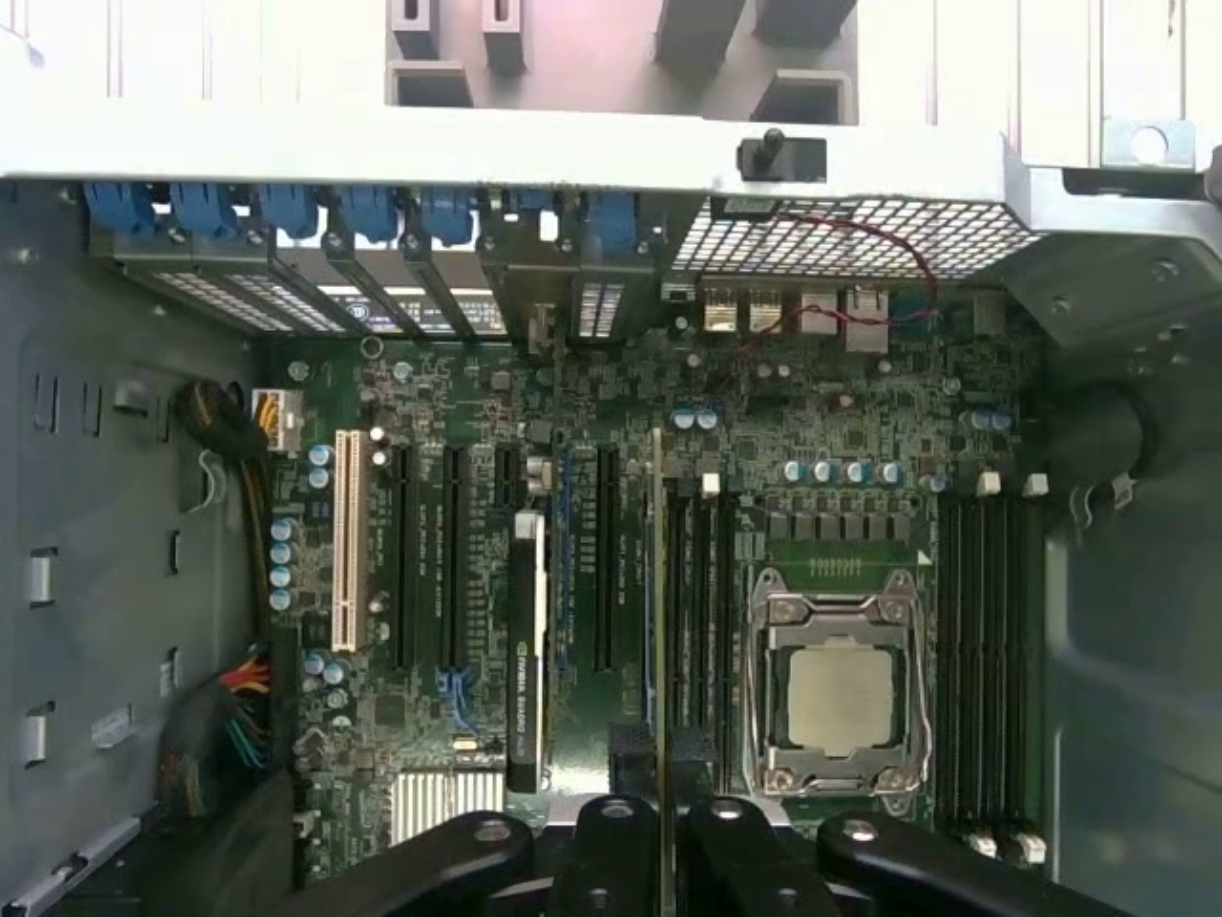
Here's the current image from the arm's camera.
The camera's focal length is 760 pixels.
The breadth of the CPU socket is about 0.074 m.
